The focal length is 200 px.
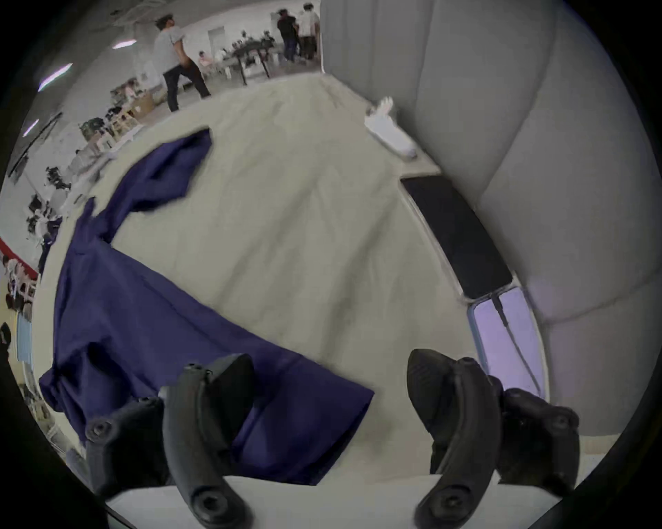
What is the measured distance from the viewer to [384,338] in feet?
0.417

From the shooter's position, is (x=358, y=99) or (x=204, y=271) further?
(x=358, y=99)

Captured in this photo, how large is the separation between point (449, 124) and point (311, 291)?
23.6cm

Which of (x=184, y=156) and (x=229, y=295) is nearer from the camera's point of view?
(x=229, y=295)

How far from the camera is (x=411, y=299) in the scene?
0.139 meters

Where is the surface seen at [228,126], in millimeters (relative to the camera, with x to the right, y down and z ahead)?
(-183, -248, 261)

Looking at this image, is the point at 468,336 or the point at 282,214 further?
the point at 282,214

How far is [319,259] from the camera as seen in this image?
0.500 ft

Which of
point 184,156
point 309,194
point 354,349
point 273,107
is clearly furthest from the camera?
point 273,107

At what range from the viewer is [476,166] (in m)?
0.153

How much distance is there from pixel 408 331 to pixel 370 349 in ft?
0.100

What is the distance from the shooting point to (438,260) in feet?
0.499

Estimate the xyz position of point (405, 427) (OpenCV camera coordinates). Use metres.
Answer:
(0.052, 0.113, 0.100)

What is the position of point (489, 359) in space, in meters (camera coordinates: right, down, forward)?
(0.126, 0.075, 0.110)

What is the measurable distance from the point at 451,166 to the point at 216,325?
0.289 metres

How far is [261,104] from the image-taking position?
0.976 ft

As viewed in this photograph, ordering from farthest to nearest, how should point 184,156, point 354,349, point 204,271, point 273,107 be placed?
point 273,107
point 184,156
point 204,271
point 354,349

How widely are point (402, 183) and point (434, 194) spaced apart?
0.117 feet

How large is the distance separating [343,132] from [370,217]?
0.159 meters

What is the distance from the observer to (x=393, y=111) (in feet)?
0.731

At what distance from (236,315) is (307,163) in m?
0.175

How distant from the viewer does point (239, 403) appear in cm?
7.5

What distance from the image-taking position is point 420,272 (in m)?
0.147
